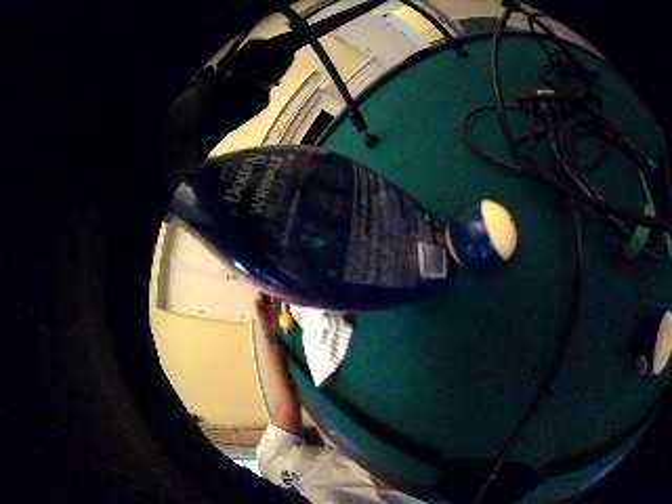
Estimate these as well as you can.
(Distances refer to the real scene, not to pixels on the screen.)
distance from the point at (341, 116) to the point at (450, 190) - 37.1 in
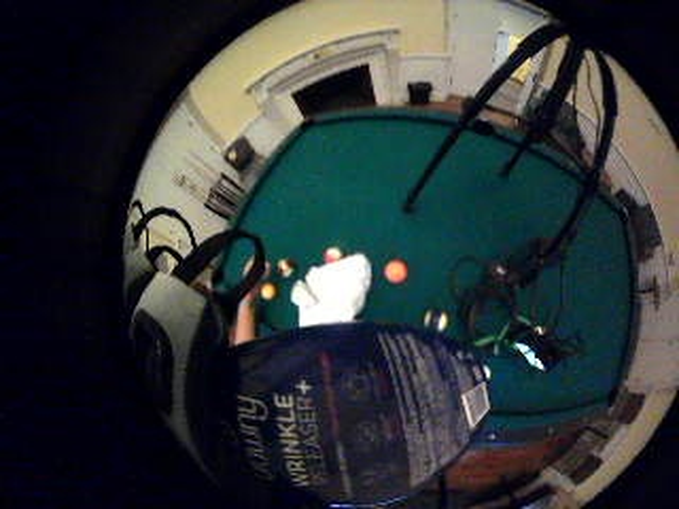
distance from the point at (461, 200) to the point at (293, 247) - 25.2 in
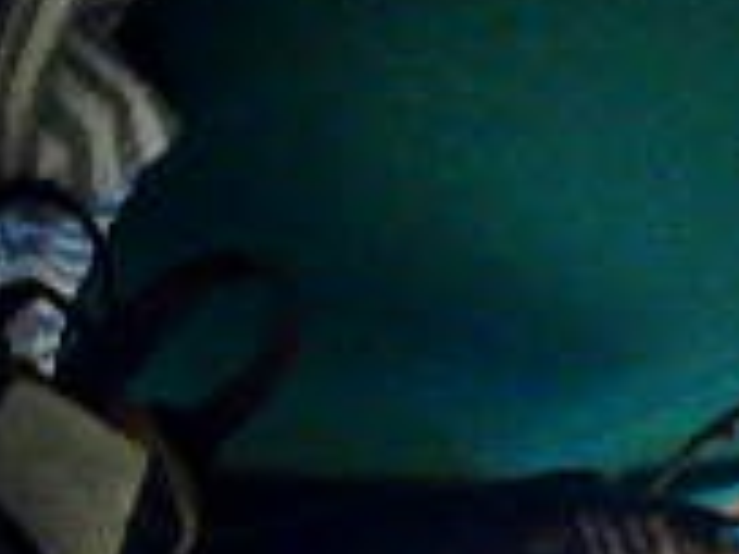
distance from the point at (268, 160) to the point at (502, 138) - 2.3 in
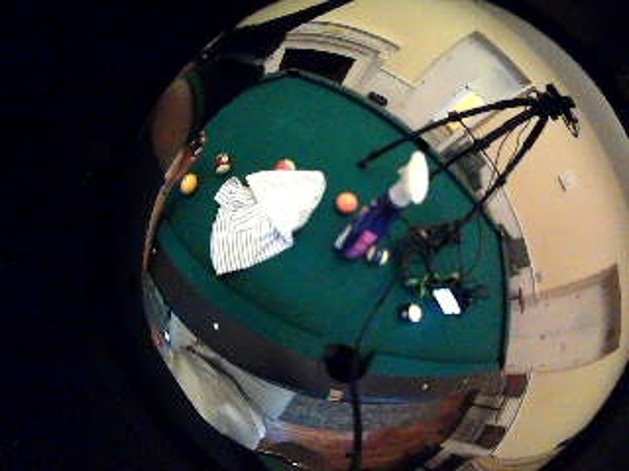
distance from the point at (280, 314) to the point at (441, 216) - 28.7 in
